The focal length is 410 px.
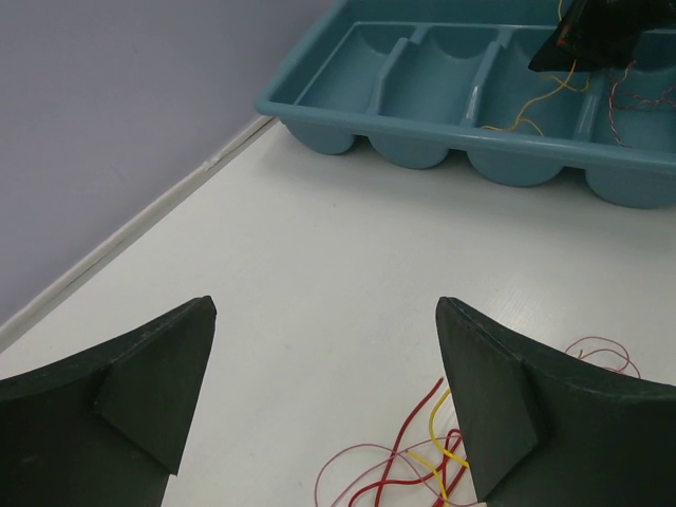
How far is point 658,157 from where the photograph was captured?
0.354 meters

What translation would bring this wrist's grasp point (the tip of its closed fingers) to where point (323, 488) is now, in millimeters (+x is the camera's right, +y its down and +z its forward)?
(-8, 173, 189)

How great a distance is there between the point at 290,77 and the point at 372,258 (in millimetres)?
277

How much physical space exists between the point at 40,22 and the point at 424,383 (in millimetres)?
511

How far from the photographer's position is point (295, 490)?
0.342 meters

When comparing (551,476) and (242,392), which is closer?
(551,476)

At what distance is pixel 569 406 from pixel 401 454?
310 mm

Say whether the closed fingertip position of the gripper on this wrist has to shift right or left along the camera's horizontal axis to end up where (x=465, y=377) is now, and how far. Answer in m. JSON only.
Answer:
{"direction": "right", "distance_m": 0.041}

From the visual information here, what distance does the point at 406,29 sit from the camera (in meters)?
0.633

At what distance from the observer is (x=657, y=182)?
0.385 metres

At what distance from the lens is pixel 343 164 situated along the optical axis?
557 millimetres

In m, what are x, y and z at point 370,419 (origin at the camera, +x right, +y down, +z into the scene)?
(0.026, 0.141, 0.362)

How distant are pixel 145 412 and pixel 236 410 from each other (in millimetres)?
317

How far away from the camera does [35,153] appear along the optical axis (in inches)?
18.00

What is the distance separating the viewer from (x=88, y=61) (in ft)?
1.486

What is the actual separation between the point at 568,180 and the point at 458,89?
0.212 metres

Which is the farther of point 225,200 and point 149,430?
point 225,200

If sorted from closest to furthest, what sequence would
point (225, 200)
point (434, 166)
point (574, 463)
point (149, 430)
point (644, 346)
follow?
point (574, 463), point (149, 430), point (644, 346), point (434, 166), point (225, 200)

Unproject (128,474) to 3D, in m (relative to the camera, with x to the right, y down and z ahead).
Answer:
(-0.047, 0.048, 0.090)

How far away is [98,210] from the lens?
54.3 cm

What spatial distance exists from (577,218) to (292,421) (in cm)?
35.9

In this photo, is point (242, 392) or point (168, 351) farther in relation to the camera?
point (242, 392)

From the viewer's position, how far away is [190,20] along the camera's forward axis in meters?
0.513

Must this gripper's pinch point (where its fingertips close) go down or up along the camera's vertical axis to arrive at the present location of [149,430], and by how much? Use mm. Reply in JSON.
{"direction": "down", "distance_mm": 25}

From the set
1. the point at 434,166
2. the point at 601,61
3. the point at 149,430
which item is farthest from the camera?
the point at 434,166

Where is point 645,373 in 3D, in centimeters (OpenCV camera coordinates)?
(25.4, 9.5, 34.0)

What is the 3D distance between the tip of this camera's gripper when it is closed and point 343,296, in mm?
291
